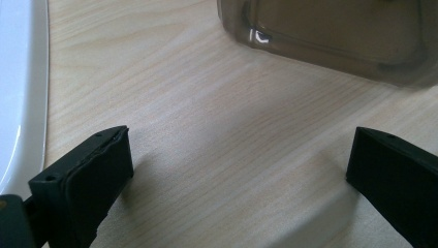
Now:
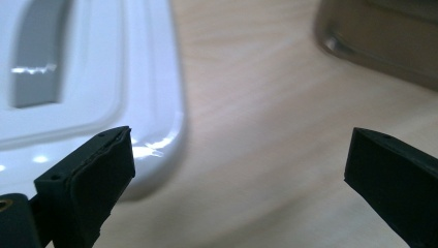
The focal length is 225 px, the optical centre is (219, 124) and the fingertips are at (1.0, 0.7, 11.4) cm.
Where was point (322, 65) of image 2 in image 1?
[235, 59]
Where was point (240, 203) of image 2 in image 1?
out of view
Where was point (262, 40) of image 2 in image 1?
[161, 35]
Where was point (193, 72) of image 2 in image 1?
[64, 87]
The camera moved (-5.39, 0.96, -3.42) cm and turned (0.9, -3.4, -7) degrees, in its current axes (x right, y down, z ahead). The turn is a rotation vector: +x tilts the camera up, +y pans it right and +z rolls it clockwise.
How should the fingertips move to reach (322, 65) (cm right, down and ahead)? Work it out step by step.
Match in image 1: (235, 59)
Lens distortion: small
Corrected for the turn = (235, 59) rotated by (-0.9, 3.4, 7) degrees = (256, 66)
Shift in x = 256 - 322 = -66 px
Pixels from centre = 256 - 219 = 37 px
Depth = (focal length × move right - pixels from centre × move ahead) / shift = (225 × (-5.39) - 37 × (-3.42)) / (-66) = (-1212.75 - (-126.54)) / (-66) = -1086.21 / (-66) = 16.5 cm
Right of the camera = (x - centre x) × depth / focal length = (322 - 219) × 16.5 / 225 = 7.6 cm
Down from the camera = (y - centre y) × depth / focal length = (65 - 124) × 16.5 / 225 = -4.3 cm
Offset = (right, down, depth) - fingertips = (7.6, -4.3, 16.5) - (1.0, 0.7, 11.4) = (6.6, -5.0, 5.1) cm
If I closed now, would that point be between the fingertips? no
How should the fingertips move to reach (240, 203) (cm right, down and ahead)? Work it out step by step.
Match in image 1: out of view, so can't triangulate
Depth ≈ 11.9 cm
Right of the camera = (x - centre x) × depth / focal length = (240 - 219) × 11.9 / 225 = 1.1 cm
Down from the camera = (y - centre y) × depth / focal length = (203 - 124) × 11.9 / 225 = 4.2 cm
Offset = (right, down, depth) - fingertips = (1.1, 4.2, 11.9) - (1.0, 0.7, 11.4) = (0.1, 3.5, 0.5) cm
If I closed now, would that point be between the fingertips? no
